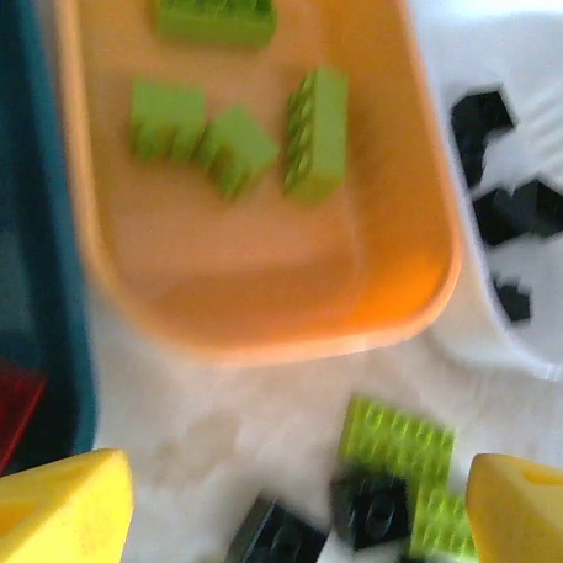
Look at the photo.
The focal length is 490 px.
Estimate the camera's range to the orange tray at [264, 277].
Approximately 25.0 cm.
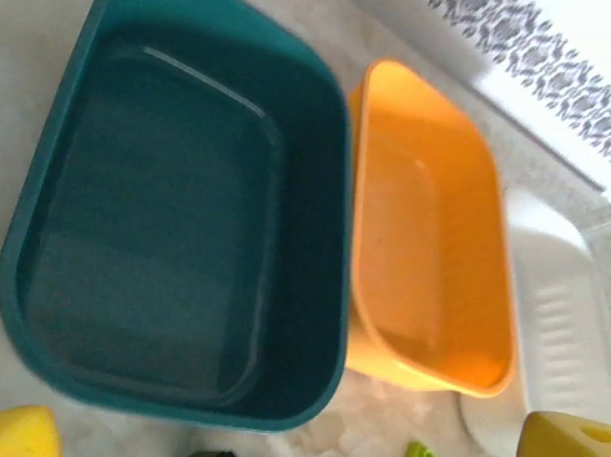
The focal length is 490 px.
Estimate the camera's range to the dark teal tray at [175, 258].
Approximately 28.4 cm.
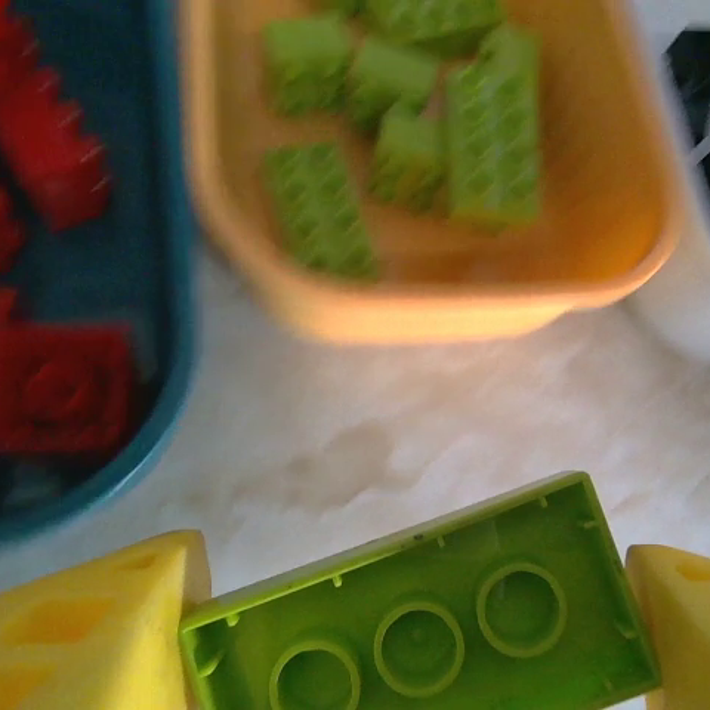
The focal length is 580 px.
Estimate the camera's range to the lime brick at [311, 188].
Approximately 22.6 cm.
